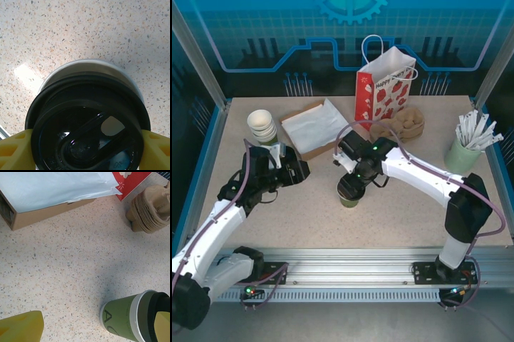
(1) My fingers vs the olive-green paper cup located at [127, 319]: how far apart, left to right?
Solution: Right 4.4 cm
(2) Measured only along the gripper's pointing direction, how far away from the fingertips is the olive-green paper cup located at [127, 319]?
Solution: About 9.6 cm
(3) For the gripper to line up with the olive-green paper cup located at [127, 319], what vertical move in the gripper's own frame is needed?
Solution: Down 10.5 cm
